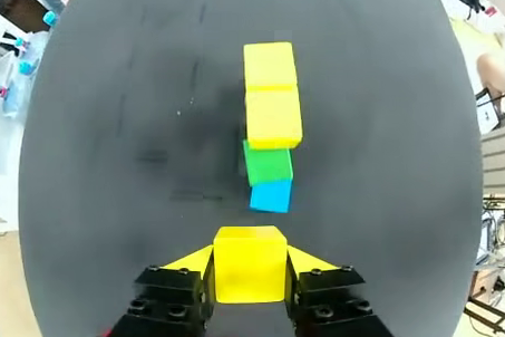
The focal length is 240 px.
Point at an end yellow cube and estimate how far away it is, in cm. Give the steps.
Position in the image: (274, 124)
Edge pixels: (247, 121), (300, 117)
Size in the image = √((300 − 247)² + (121 − 117)²) = 53 px
Actual size ≈ 3.0 cm
Distance from the camera = focal length × actual size / size in the image = 240 × 3.0 / 53 = 13.6 cm
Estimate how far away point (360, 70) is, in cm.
22.3
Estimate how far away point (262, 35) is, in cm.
23.3
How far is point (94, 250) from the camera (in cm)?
21.3
